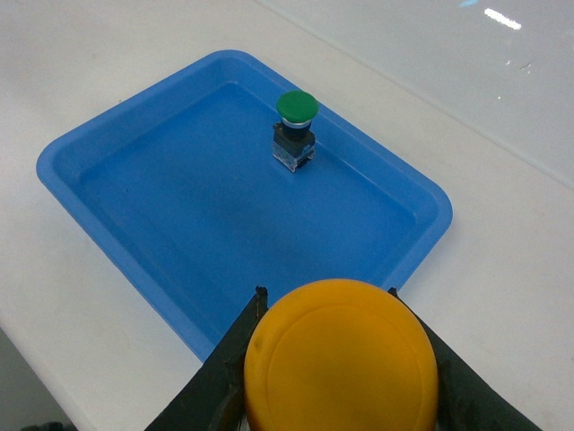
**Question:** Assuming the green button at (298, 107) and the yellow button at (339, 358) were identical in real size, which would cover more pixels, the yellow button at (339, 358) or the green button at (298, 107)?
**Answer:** the yellow button

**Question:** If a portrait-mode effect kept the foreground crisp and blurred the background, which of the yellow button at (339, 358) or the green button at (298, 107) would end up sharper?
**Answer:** the yellow button

